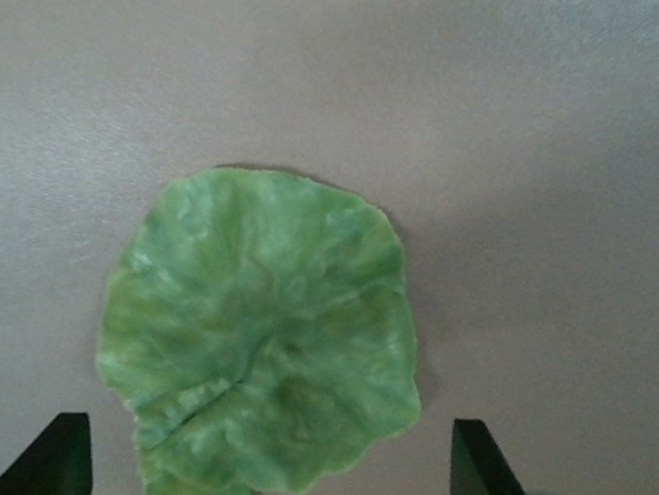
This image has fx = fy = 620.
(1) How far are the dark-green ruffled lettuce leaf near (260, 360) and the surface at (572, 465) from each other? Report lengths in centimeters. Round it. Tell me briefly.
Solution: Somewhere around 12cm.
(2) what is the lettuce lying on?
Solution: the lettuce is lying on a plain greyish surface.
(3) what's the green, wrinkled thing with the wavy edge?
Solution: a lettuce leaf
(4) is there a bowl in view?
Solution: no, there's no bowl in view.
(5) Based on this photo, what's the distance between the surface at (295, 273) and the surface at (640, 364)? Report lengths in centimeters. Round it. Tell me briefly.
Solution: 12cm
